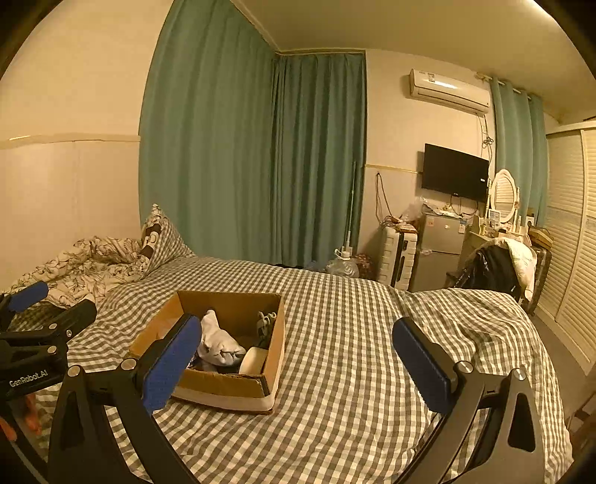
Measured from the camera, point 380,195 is 2.08 meters away.
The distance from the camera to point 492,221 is 1.61 meters.
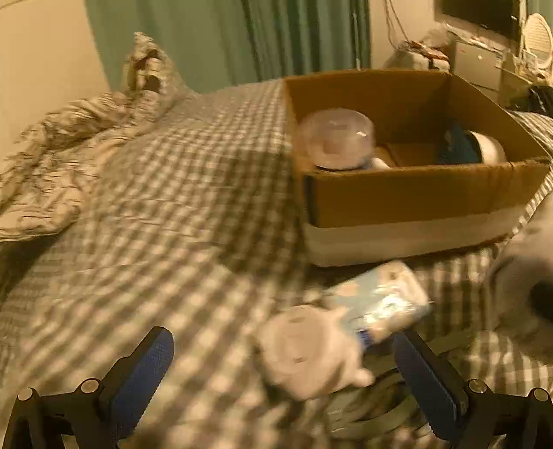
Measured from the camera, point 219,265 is 0.19 meters away.
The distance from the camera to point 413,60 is 1.33 meters.
